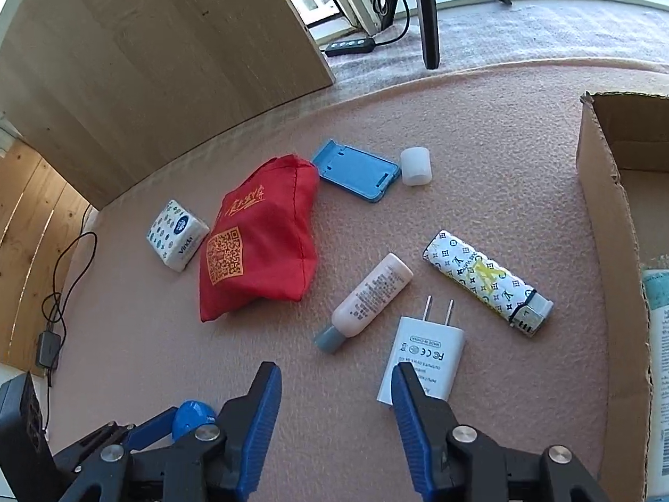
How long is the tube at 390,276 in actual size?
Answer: Approx. 70 mm
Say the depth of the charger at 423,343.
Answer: Approx. 160 mm
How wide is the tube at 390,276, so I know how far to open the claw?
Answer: Approx. 20 mm
